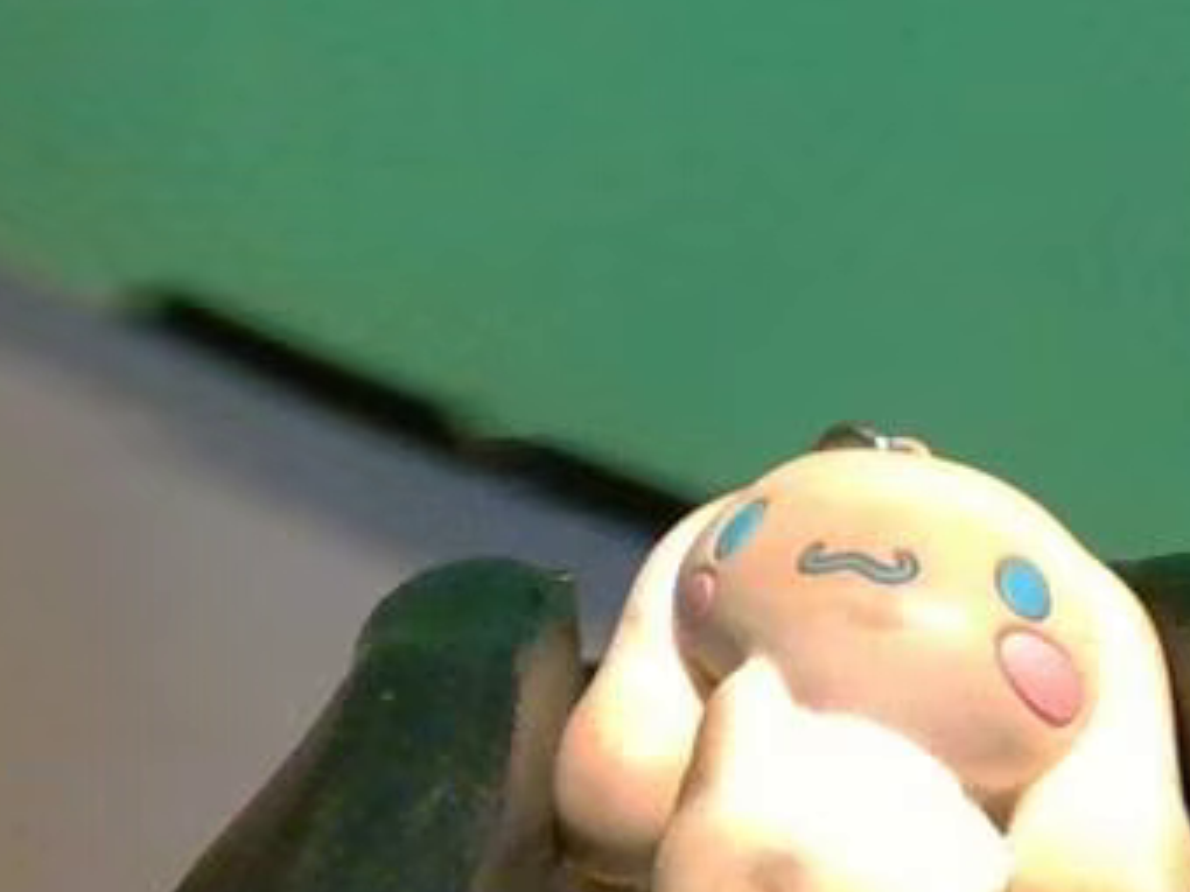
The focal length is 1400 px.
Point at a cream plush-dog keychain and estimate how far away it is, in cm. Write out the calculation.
Position in the image: (869, 718)
Opposite edges: (568, 852), (1168, 685)
Size in the image = √((1168 − 568)² + (852 − 685)²) = 623 px
Real size ≈ 3.7 cm
Depth = focal length × real size / size in the image = 1400 × 3.7 / 623 = 8.3 cm
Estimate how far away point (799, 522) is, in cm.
8.7
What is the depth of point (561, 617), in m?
0.091
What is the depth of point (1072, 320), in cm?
27.0
